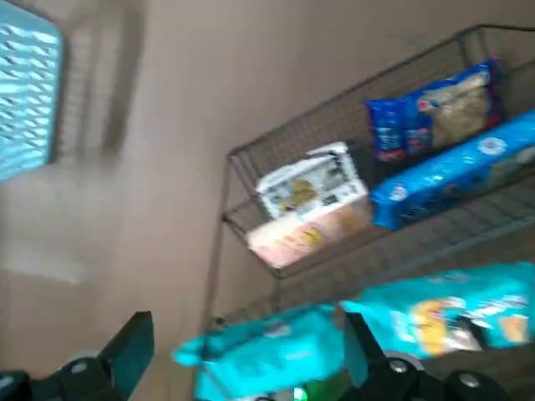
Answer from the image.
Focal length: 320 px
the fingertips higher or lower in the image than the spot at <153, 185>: lower
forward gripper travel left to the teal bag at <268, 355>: 2.5 inches
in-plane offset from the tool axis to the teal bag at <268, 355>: right: 0.3 inches / down: 2.4 inches
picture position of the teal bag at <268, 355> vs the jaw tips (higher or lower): lower
